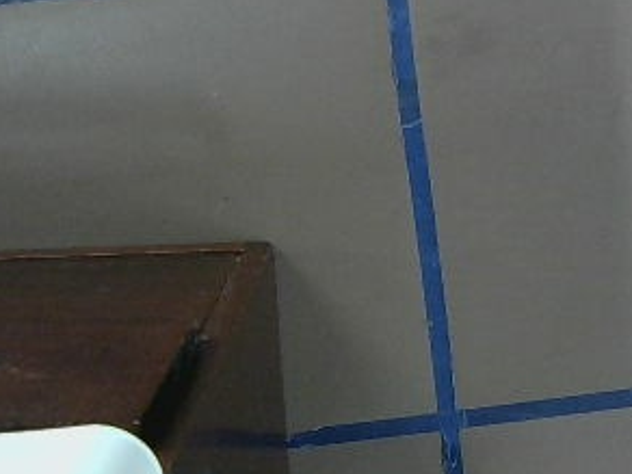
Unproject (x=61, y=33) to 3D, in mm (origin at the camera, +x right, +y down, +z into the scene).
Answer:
(-115, -93, 469)

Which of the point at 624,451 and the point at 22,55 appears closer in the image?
the point at 22,55

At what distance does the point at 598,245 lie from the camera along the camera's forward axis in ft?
1.564

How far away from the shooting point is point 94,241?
49.9 centimetres

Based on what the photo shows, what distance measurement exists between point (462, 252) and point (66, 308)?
7.14 inches

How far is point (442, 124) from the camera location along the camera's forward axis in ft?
1.526

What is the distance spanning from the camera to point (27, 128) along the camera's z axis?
0.485 m

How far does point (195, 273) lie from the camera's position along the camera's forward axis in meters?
0.453

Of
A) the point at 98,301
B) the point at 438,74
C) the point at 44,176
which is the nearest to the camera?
the point at 98,301

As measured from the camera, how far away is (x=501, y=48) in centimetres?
45.1

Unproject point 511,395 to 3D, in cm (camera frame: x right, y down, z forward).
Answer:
(9.8, 7.9, 50.5)

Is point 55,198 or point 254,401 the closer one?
point 254,401

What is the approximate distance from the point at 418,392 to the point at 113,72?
0.213 m

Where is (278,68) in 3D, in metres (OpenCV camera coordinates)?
(-0.018, -0.078, 0.464)

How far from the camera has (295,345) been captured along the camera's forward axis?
50.8 cm

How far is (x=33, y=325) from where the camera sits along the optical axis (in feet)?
1.301

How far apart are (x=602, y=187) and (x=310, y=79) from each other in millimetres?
147

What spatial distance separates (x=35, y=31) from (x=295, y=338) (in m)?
0.189

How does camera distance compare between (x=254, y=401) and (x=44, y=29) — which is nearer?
(x=254, y=401)

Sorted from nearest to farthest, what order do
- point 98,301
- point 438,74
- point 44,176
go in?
point 98,301
point 438,74
point 44,176

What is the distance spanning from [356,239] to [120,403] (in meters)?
0.191

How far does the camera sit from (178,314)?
40.1 centimetres

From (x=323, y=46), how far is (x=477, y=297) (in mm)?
143
